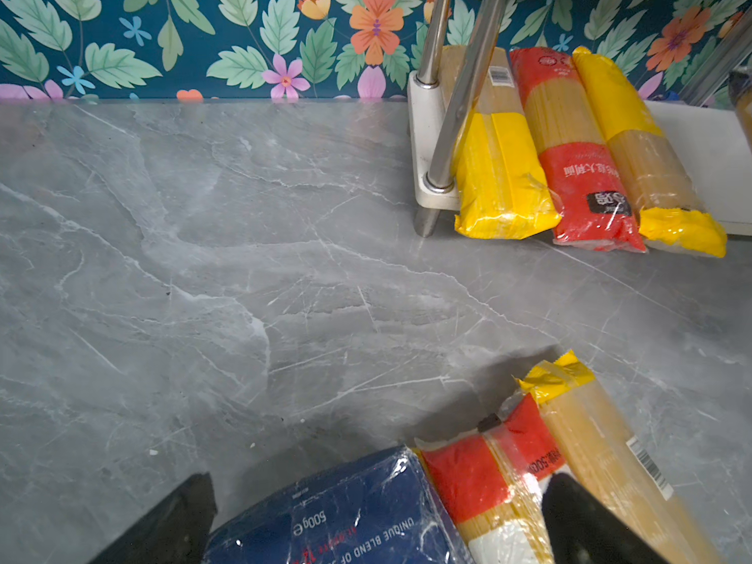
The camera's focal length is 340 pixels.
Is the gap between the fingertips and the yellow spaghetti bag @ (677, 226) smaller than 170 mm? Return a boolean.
False

